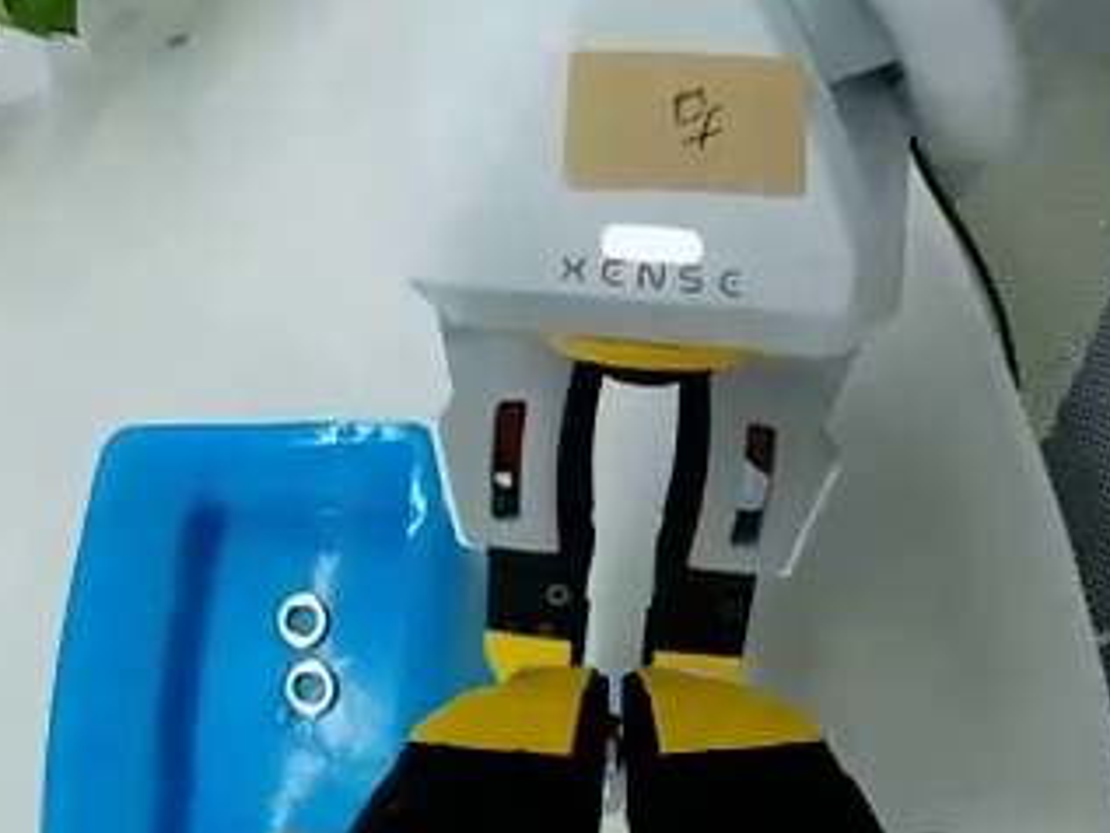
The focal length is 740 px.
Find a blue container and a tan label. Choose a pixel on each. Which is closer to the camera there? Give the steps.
Blue container: at (187, 768), depth ≈ 18.8 cm
Tan label: at (653, 120), depth ≈ 7.6 cm
Compare the depths: 7.6 < 18.8
Closer: tan label
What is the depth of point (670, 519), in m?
0.162
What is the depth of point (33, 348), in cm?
29.7
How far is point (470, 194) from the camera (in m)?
0.079
